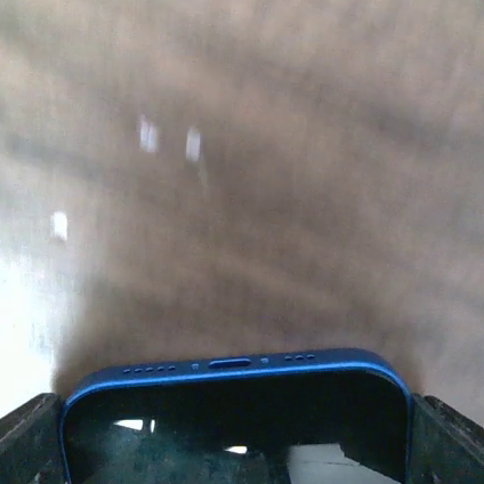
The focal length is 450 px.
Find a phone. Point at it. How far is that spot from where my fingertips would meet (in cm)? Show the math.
Where the fingertips would meet: pixel (236, 422), depth ≈ 9.5 cm
Phone: pixel (266, 444), depth ≈ 8.8 cm
Ahead = object depth - fingertip depth = 8.8 - 9.5 = -0.7 cm
Right of the fingertips ≈ 0.6 cm
Down from the fingertips ≈ 0.2 cm
Total distance = √(ahead² + right² + down²) = √((-0.7)² + 0.6² + 0.2²) = 0.9 cm
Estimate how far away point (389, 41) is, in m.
0.076
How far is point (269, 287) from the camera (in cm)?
8.9
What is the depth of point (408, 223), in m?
0.085
